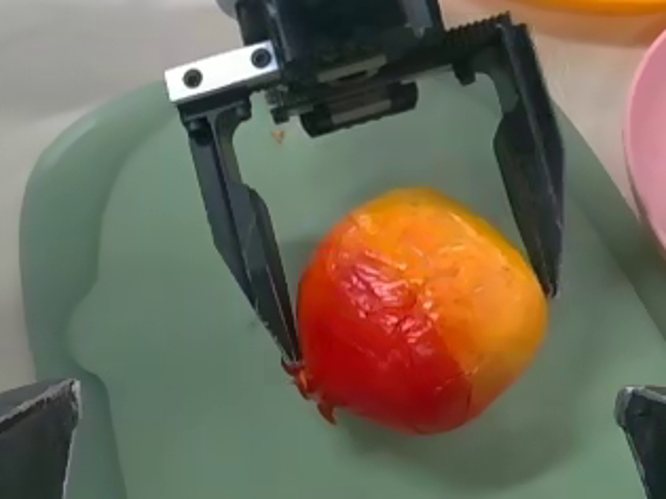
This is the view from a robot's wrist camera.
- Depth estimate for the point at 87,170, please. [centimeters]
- Depth: 31.1 centimeters.
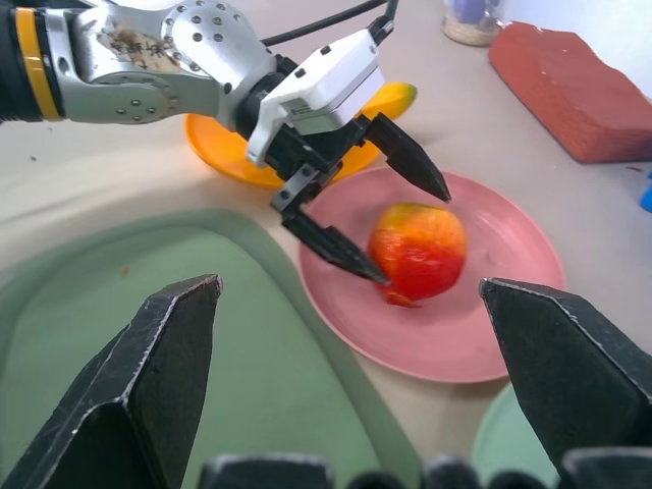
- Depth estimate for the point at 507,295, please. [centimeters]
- Depth: 8.9 centimeters.
